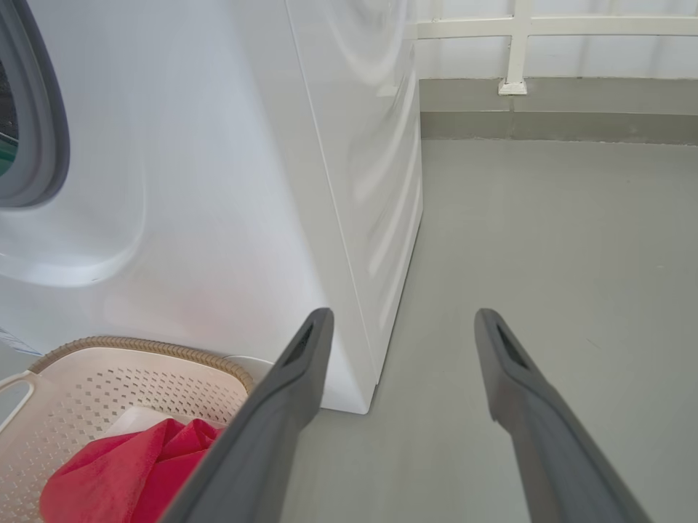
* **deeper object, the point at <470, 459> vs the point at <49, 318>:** The point at <49, 318>.
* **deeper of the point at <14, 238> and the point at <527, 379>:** The point at <14, 238>.
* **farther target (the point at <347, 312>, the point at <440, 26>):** The point at <440, 26>.
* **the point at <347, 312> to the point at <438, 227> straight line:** 39cm.
